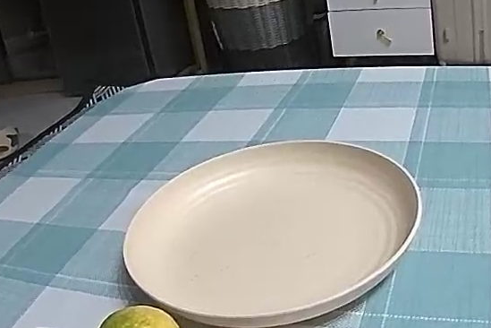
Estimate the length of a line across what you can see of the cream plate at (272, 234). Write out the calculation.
True size ≈ 19.2 cm
Opposite edges: (123, 256), (421, 213)
Size in pixels = √((421 − 123)² + (256 − 213)²) = 301 px
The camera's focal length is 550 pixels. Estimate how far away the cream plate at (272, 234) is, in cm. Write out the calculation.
Depth = focal length × true size ÷ size in pixels = 550 × 19.2 ÷ 301 = 35.1 cm
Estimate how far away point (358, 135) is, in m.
0.49
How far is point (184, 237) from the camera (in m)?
0.38
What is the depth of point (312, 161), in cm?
42.6
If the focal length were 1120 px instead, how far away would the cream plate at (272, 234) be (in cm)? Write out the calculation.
Depth = focal length × true size ÷ size in pixels = 1120 × 19.2 ÷ 301 = 71.4 cm
